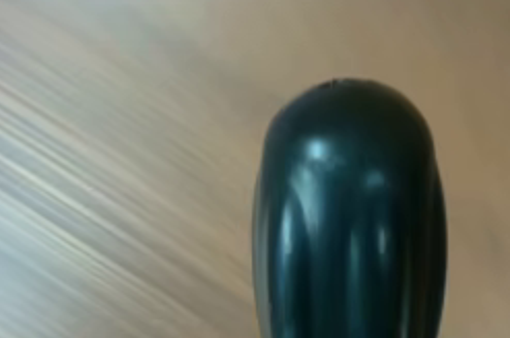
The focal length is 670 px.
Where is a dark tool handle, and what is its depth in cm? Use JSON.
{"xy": [347, 194], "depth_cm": 6.4}
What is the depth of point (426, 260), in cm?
6.8
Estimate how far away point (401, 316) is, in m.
0.068
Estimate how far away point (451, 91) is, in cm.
17.9
